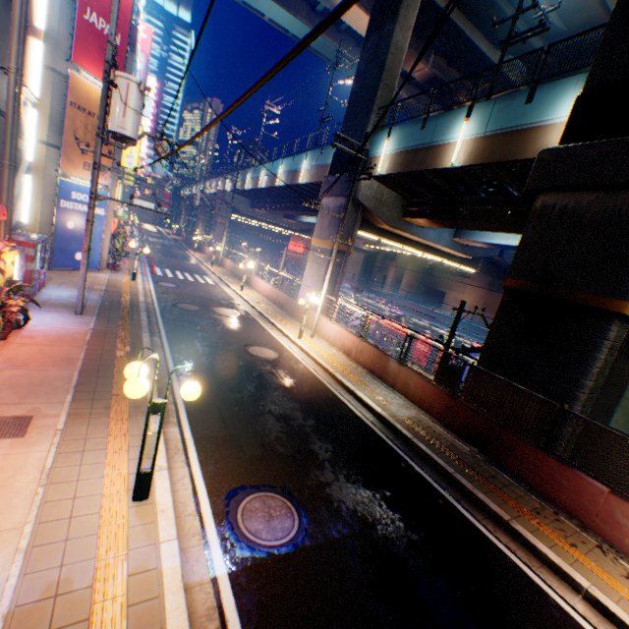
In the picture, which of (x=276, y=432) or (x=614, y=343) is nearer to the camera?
(x=276, y=432)

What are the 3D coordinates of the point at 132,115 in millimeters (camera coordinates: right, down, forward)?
(-5480, -5982, 9453)

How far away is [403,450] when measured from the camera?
8.46m

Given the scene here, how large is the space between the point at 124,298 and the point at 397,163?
15203mm

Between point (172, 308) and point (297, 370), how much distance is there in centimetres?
772

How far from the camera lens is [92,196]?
10.3 m

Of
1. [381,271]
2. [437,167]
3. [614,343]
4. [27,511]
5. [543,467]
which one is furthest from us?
[381,271]

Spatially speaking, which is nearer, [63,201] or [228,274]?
[63,201]

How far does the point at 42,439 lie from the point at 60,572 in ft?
8.58

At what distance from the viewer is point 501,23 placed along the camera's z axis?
13242 mm

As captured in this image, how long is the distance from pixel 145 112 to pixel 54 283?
194ft

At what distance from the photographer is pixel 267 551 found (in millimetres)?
4742

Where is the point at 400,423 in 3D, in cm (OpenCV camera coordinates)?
(261, 329, 954)

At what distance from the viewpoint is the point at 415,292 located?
67625mm

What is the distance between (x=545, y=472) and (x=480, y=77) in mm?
14728

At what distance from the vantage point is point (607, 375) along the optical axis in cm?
1531

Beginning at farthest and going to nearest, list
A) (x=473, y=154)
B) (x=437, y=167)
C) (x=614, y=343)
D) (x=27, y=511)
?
(x=437, y=167) > (x=473, y=154) > (x=614, y=343) > (x=27, y=511)

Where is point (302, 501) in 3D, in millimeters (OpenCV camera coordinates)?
(-229, 3486, 5855)

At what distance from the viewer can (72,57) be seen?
13.7 meters

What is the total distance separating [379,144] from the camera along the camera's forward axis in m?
18.1

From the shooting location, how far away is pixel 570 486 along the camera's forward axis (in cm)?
725

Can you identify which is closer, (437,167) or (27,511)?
(27,511)

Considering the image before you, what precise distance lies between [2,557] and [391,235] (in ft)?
74.5
